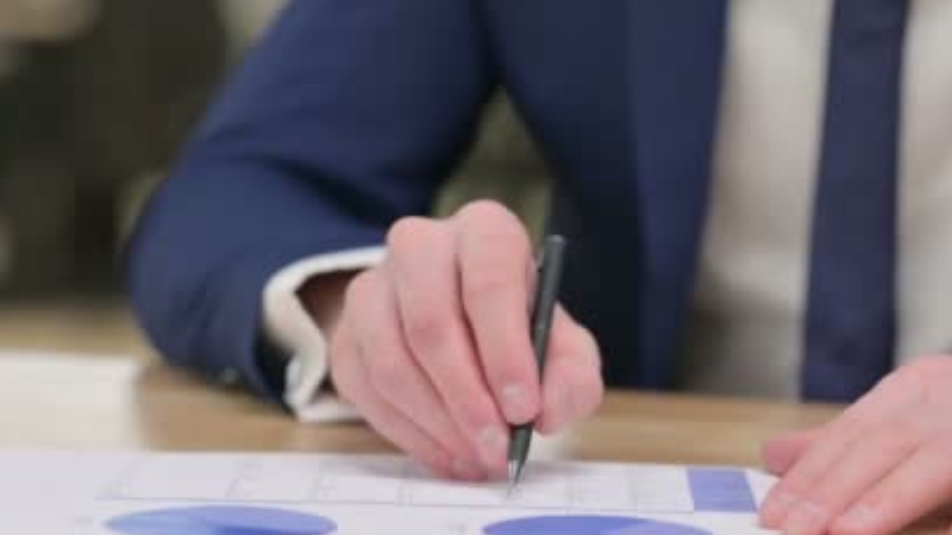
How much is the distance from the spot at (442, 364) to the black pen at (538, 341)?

3.3 centimetres

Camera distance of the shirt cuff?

117.1 centimetres

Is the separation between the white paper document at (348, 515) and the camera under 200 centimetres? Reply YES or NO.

YES

